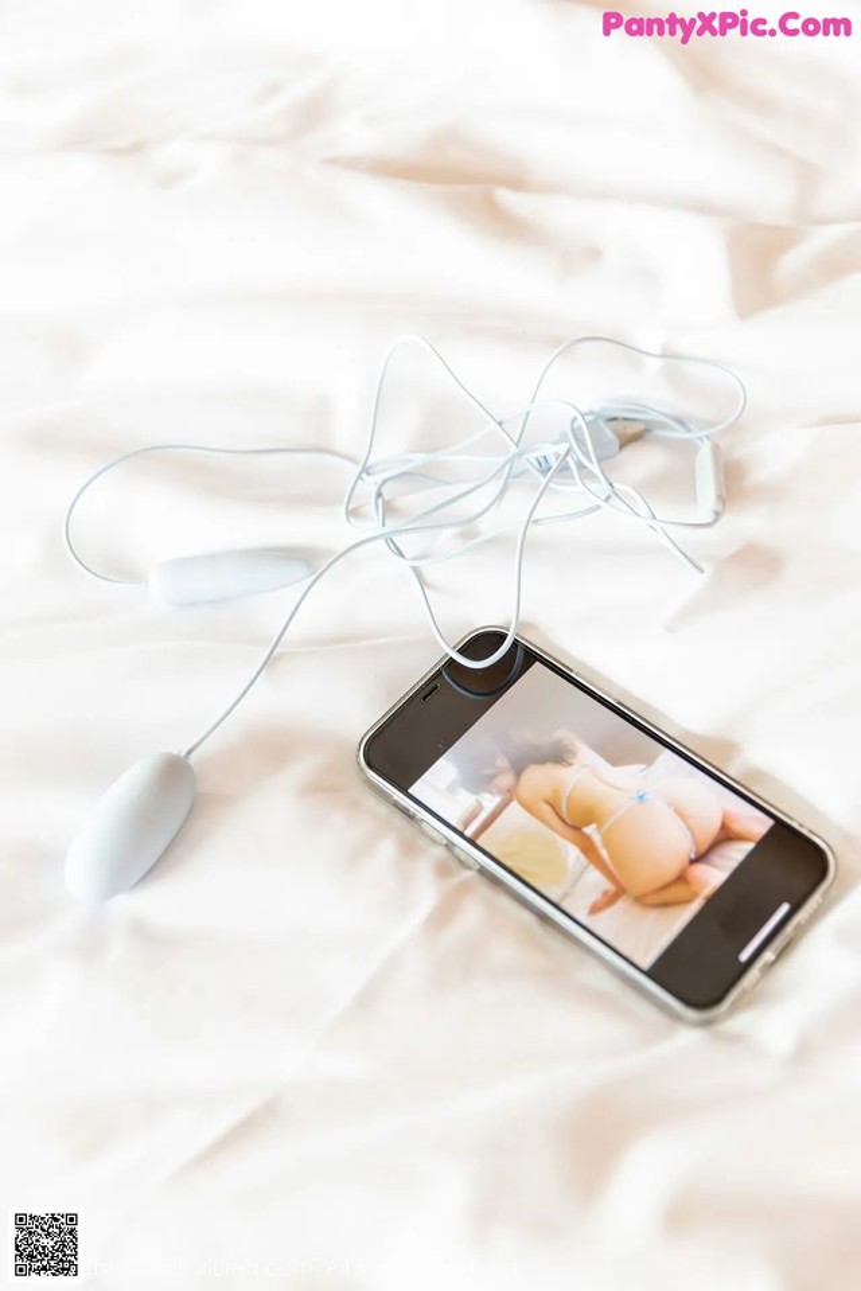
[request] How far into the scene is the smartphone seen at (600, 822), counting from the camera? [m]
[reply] 0.622 m
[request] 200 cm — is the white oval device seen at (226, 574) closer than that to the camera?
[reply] yep
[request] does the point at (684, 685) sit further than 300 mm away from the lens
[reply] yep
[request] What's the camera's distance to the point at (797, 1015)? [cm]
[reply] 58.5 cm
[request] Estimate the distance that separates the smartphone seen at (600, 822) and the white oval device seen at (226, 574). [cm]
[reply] 15.2 cm
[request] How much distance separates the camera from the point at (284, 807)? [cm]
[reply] 62.4 cm
